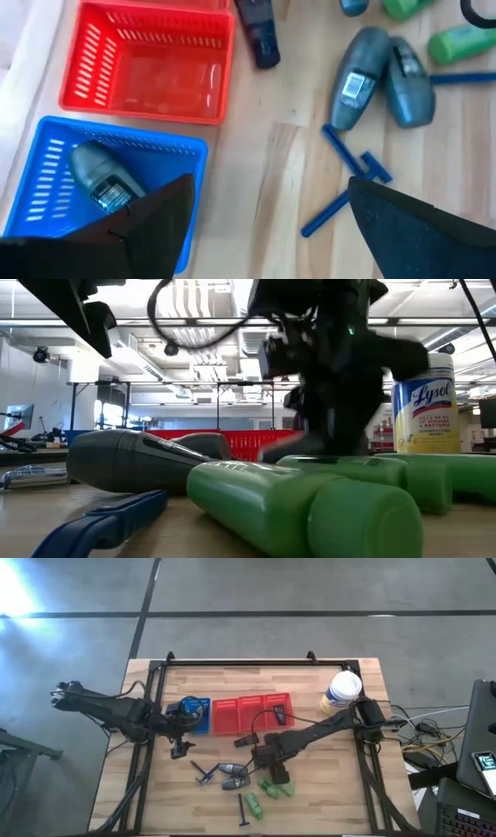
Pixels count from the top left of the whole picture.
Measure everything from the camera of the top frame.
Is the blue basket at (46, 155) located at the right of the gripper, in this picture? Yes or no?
no

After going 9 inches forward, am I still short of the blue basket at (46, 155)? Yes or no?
no

